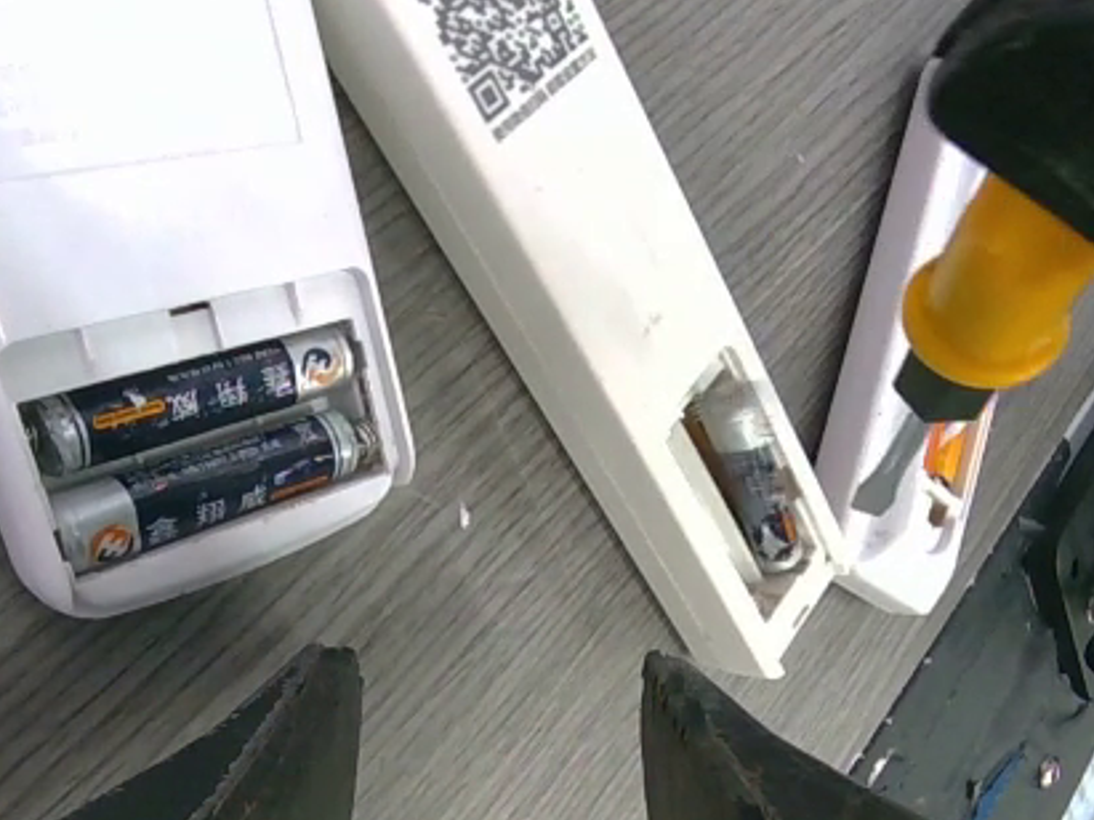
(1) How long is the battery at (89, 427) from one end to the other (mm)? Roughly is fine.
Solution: 42 millimetres
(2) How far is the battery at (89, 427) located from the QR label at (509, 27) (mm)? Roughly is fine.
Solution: 80 millimetres
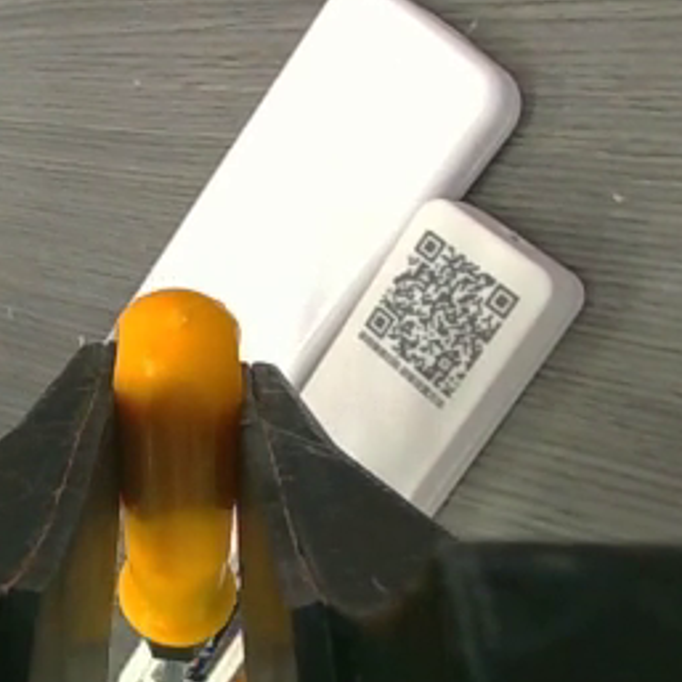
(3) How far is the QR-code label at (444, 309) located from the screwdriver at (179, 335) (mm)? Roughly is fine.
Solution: 106 millimetres
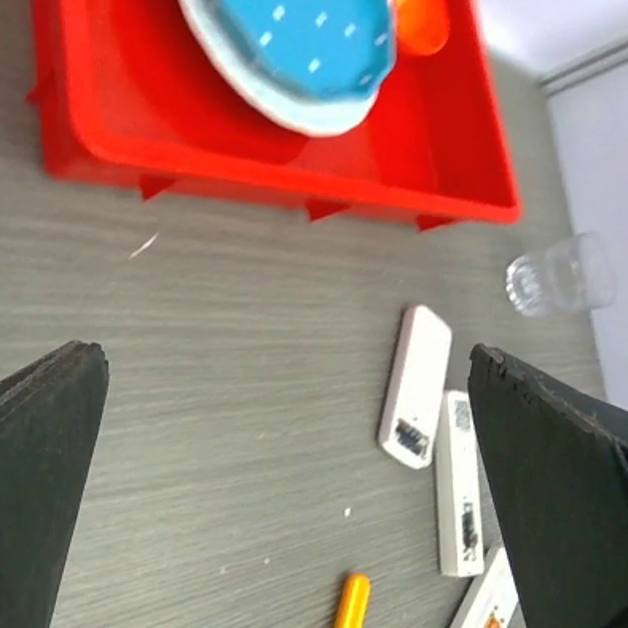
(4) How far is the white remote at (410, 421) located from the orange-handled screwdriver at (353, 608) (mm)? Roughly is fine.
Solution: 146 millimetres
